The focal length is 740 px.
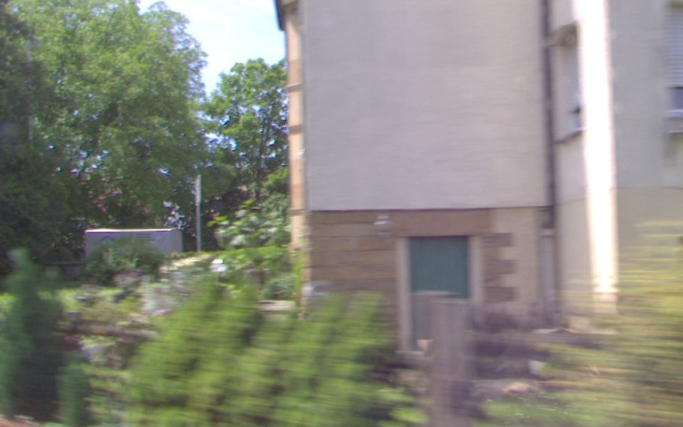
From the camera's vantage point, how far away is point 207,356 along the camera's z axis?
444 cm

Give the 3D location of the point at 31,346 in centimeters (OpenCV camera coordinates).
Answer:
(-225, 95, 589)

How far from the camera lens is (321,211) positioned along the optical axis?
1061cm

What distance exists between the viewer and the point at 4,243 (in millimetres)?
24142

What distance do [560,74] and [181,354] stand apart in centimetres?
781

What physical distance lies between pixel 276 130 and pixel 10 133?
22.7m

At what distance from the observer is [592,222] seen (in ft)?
30.1

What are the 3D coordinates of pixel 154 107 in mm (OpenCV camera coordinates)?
(-8607, -4778, 37146)

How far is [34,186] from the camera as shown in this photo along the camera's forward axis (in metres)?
25.3

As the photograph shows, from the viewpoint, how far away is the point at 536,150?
35.2 feet

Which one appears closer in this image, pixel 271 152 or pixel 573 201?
pixel 573 201

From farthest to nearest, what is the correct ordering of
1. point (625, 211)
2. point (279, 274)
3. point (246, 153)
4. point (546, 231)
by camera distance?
1. point (246, 153)
2. point (279, 274)
3. point (546, 231)
4. point (625, 211)

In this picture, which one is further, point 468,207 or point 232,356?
point 468,207

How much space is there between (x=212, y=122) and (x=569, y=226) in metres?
33.9

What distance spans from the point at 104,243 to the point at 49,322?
19465 mm

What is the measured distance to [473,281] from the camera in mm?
10663

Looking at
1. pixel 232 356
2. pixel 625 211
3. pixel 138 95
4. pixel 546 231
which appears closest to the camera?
pixel 232 356

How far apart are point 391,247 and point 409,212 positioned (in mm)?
561

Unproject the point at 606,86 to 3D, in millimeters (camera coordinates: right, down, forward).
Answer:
(3255, -1517, 8727)

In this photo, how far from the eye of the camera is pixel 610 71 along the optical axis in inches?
344

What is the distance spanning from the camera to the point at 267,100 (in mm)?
45864

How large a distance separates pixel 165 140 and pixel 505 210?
24.7m

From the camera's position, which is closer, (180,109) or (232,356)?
(232,356)
